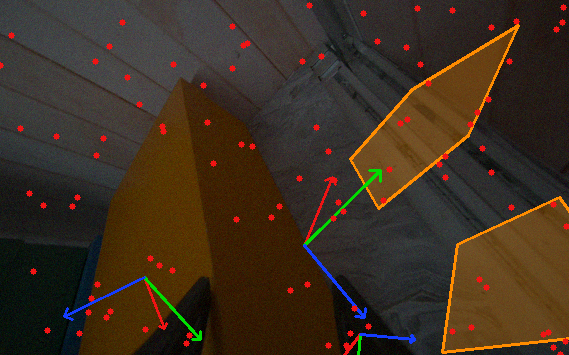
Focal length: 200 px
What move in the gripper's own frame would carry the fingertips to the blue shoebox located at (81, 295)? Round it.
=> That's 30 cm to the left, 20 cm down and 13 cm forward.
